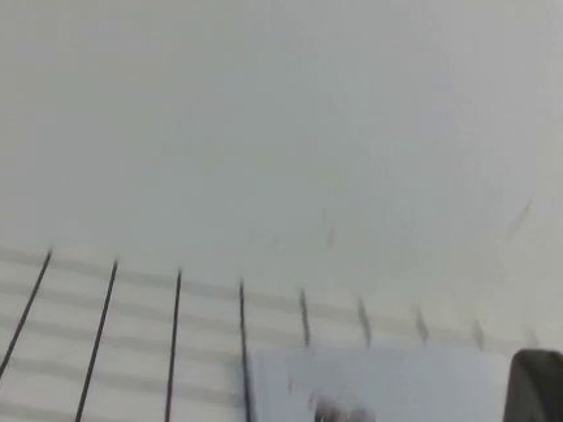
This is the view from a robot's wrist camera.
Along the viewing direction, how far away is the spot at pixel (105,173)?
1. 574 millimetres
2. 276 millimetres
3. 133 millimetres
1
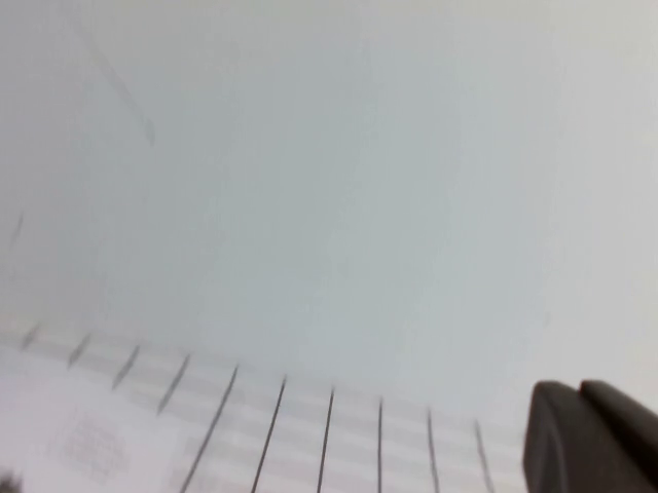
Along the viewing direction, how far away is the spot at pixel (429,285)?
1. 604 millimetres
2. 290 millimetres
1
